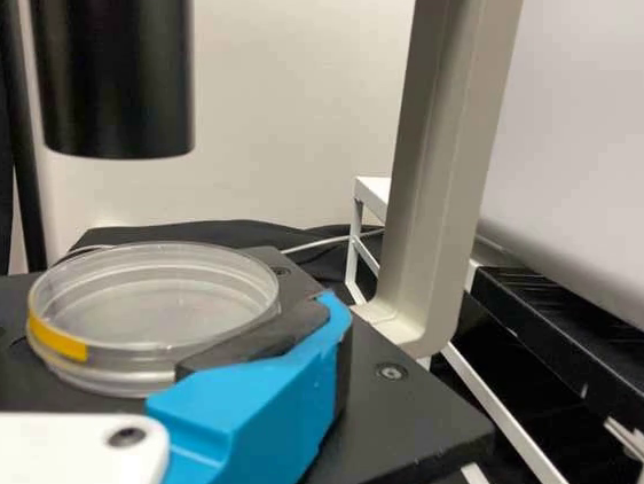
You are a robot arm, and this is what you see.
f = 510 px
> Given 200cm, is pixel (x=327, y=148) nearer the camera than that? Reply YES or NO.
YES.
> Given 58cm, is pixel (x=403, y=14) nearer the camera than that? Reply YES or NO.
NO.
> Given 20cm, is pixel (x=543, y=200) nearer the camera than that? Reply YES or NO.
NO.
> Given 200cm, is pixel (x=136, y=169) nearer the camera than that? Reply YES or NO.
YES.
